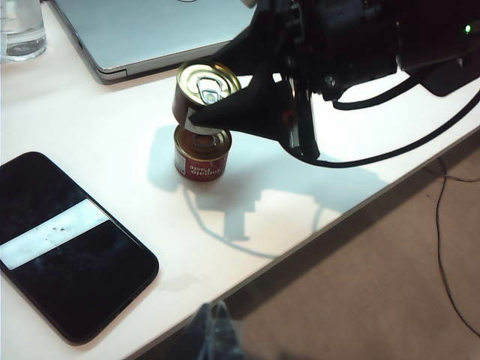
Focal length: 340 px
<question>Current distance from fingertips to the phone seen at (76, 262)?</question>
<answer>approximately 205 mm</answer>
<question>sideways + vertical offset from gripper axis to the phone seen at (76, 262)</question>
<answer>left by 121 mm; down by 101 mm</answer>
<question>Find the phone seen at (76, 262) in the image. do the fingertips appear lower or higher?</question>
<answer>lower</answer>
